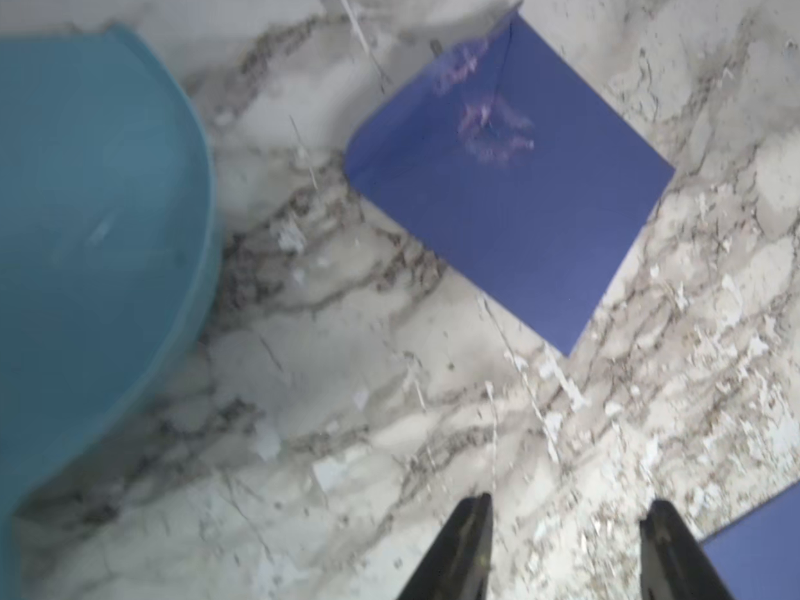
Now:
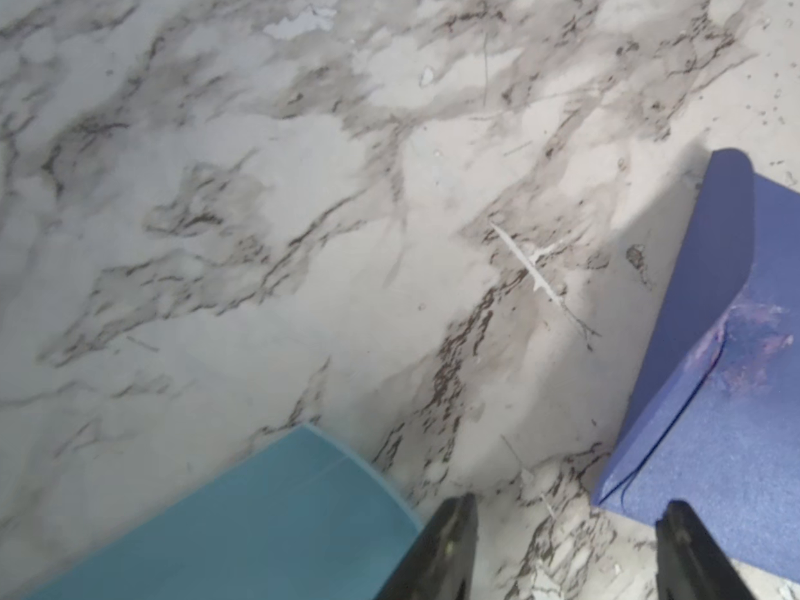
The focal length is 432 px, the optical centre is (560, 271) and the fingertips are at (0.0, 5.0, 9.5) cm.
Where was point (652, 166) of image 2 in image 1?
out of view
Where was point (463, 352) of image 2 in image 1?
[277, 48]
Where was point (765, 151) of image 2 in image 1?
[550, 27]
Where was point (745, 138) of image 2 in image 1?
[538, 12]
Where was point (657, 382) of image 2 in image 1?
[423, 128]
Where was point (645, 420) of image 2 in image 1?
[408, 148]
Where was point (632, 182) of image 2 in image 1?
[448, 0]
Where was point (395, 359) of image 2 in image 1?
[215, 27]
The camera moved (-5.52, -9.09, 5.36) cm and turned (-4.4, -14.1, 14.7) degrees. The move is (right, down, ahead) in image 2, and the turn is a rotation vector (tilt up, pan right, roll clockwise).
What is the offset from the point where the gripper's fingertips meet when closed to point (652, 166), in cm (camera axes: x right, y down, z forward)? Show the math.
Match in image 1: out of view, so can't triangulate
Depth ~ 14.3 cm
Right of the camera ~ 3.0 cm
Down from the camera ~ -3.2 cm
Offset = (right, down, depth) - fingertips = (3.0, -3.2, 14.3) - (0.0, 5.0, 9.5) = (3.0, -8.2, 4.8) cm
Between the fingers? no
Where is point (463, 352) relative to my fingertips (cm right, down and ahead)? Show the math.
Match in image 1: (277, 48)
Lens distortion: small, but non-square pixels can throw off triangulation
Depth ~ 13.0 cm
Right of the camera = (x - centre x) * depth / focal length = (463 - 560) * 13.0 / 432 = -2.9 cm
Down from the camera = (y - centre y) * depth / focal length = (352 - 271) * 13.0 / 432 = 2.4 cm
Offset = (right, down, depth) - fingertips = (-2.9, 2.4, 13.0) - (0.0, 5.0, 9.5) = (-2.9, -2.6, 3.5) cm
Between the fingers? no
